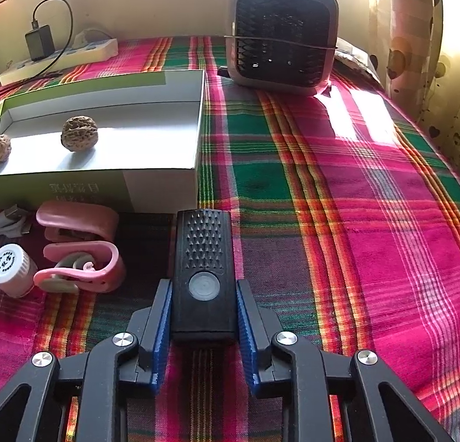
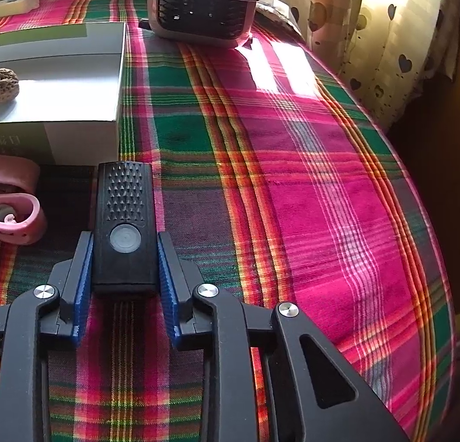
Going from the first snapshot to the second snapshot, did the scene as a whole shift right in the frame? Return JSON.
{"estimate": "no"}
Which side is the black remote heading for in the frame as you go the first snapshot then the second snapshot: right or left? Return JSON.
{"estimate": "left"}
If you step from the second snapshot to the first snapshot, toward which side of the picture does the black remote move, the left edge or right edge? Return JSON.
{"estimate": "right edge"}
